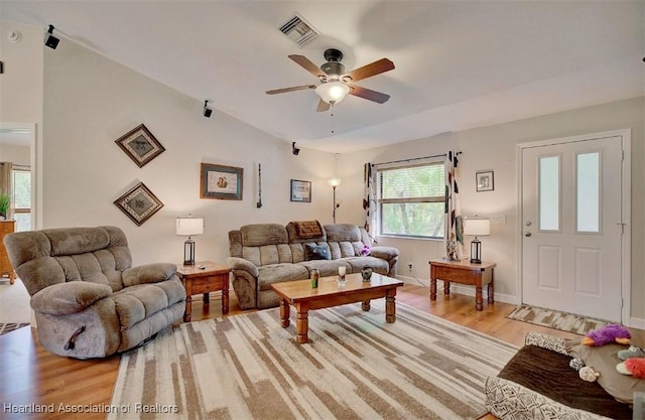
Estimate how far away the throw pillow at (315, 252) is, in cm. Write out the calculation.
Endpoints: (304, 251), (329, 251)
Actual size: about 38.4 cm
Apparent size = 329 - 304 = 25 px
Focal length: about 300 px
Depth = focal length * actual size / apparent size = 300 * 38.4 / 25 = 460.8 cm
